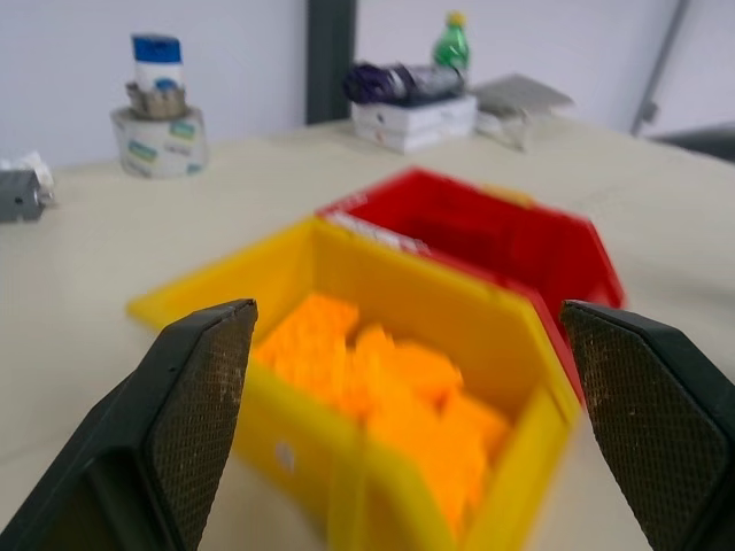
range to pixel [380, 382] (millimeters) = 214
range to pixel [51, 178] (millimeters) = 435
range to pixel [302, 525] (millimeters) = 184
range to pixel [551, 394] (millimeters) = 203
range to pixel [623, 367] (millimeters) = 79
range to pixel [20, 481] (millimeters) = 194
